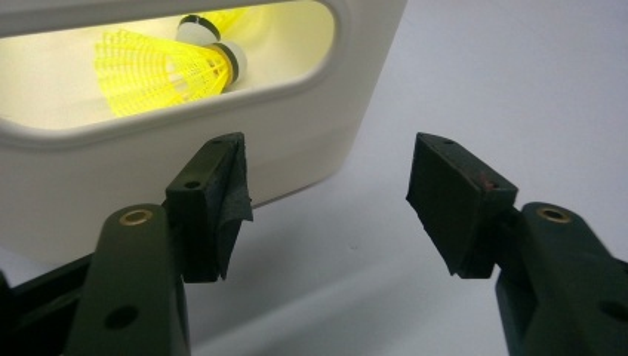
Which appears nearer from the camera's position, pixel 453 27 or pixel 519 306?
pixel 519 306

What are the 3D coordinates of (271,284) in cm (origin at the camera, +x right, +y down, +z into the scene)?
(-2.0, 4.9, 15.0)

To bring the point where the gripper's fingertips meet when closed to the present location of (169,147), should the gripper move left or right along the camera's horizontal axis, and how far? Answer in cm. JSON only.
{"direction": "left", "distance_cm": 4.9}

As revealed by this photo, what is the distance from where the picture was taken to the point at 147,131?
0.089 meters

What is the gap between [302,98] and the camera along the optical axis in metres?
0.110

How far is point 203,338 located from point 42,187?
3.29 inches

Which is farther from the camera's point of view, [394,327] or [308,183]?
[308,183]

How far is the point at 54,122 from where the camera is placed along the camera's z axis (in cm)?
18.5

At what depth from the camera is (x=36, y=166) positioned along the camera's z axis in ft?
0.273

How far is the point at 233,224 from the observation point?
0.094 meters

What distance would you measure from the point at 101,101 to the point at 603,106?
1.228 ft

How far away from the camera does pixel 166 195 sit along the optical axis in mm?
75

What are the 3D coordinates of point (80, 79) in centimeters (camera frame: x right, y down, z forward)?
(-15.0, -6.4, 20.5)

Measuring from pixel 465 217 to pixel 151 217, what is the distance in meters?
0.077

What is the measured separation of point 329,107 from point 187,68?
10.1 cm

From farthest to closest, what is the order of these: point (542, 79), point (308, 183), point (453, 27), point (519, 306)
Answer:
point (453, 27) → point (542, 79) → point (308, 183) → point (519, 306)

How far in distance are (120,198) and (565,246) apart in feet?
0.408

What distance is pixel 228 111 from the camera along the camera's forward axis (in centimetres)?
9.8

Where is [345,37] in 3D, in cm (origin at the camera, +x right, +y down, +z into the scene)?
(0.9, -4.2, 9.6)

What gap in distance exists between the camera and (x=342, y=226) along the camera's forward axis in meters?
0.171

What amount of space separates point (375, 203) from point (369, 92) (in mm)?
70

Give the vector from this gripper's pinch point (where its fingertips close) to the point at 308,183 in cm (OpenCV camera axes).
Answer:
(-0.8, 0.7, 6.4)

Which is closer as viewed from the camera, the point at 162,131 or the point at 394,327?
the point at 162,131

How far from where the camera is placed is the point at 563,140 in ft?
0.763

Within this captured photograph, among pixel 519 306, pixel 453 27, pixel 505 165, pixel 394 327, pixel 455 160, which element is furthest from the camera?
pixel 453 27

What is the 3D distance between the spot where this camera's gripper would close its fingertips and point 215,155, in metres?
0.036

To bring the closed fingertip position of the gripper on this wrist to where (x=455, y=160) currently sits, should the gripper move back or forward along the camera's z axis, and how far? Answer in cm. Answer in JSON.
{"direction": "back", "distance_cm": 1.8}
